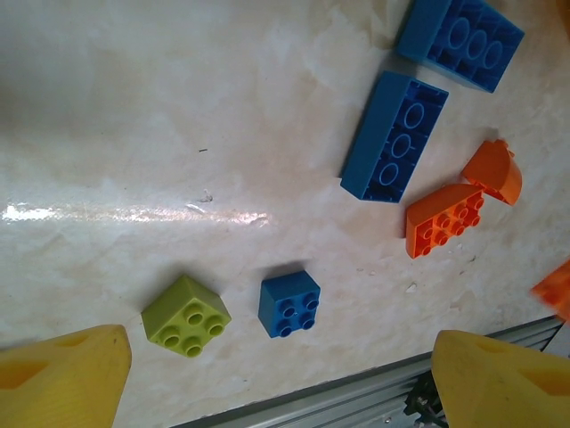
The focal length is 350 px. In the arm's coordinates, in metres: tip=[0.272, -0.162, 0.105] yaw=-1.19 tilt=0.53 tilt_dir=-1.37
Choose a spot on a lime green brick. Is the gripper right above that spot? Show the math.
Lime green brick: pixel (185, 315)
Spot straight below the gripper: (182, 199)
Gap right in the picture ≈ -0.011 m
Gap up in the picture ≈ -0.053 m
Picture right, in the arm's axes = (cos(yaw), sin(yaw)) = (cos(-1.19), sin(-1.19)) = (0.372, -0.928)
Picture up, in the arm's axes = (-sin(yaw), cos(yaw)) = (0.928, 0.372)
Move = gap right · picture right + gap up · picture up = -0.011 · (0.372, -0.928) + (-0.053) · (0.928, 0.372) = (-0.053, -0.010) m
New position = tip + move = (0.272, -0.162) + (-0.053, -0.010) = (0.219, -0.172) m
Distance to move = √((-0.053)² + (-0.010)²) = 0.054 m
Lined up (within 0.02 m)? 0.054 ≥ 0.02, so no
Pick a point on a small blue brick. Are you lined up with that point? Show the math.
Small blue brick: pixel (289, 302)
Spot straight below the gripper: (182, 199)
Gap right in the picture ≈ 0.047 m
Gap up in the picture ≈ -0.073 m
Picture right, in the arm's axes = (cos(yaw), sin(yaw)) = (cos(-1.19), sin(-1.19)) = (0.372, -0.928)
Picture up, in the arm's axes = (-sin(yaw), cos(yaw)) = (0.928, 0.372)
Move = gap right · picture right + gap up · picture up = 0.047 · (0.372, -0.928) + (-0.073) · (0.928, 0.372) = (-0.050, -0.071) m
New position = tip + move = (0.272, -0.162) + (-0.050, -0.071) = (0.222, -0.233) m
Distance to move = √((-0.050)² + (-0.071)²) = 0.087 m
Lined up (within 0.02 m)? 0.087 ≥ 0.02, so no
